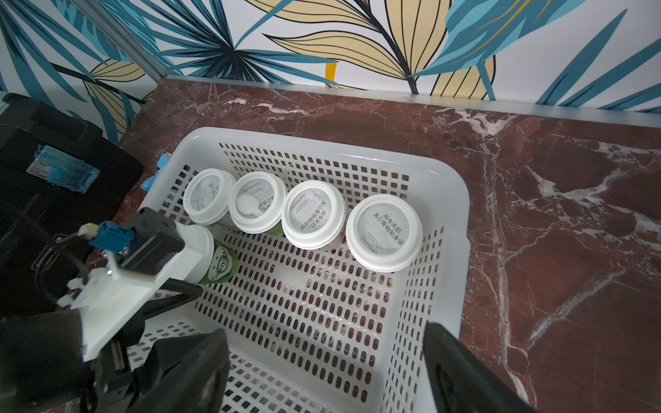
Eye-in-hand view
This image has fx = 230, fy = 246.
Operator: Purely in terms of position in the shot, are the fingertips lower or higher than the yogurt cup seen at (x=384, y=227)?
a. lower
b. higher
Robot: a.
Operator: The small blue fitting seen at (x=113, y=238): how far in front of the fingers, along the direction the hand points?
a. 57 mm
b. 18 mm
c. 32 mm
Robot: a.
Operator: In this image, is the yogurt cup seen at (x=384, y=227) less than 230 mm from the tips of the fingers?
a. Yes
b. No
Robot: a.
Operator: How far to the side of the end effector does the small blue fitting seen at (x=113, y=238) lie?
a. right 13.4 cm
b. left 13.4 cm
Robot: b.
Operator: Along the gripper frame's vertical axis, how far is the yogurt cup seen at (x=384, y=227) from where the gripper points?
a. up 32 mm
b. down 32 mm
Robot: b.
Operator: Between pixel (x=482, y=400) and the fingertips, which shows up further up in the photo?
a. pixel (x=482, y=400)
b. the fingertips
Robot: b.
